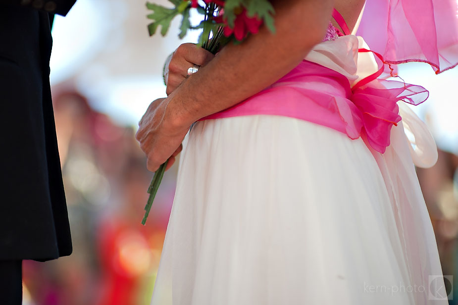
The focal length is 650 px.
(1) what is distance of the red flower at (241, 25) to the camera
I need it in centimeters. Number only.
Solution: 89.2
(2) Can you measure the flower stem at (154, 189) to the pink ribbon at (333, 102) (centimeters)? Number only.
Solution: 39.9
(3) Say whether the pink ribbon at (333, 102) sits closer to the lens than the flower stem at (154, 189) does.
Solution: Yep
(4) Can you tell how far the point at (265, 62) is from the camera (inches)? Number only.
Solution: 36.6
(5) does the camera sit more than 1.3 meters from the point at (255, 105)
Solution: Nope
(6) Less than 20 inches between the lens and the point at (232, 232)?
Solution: Nope
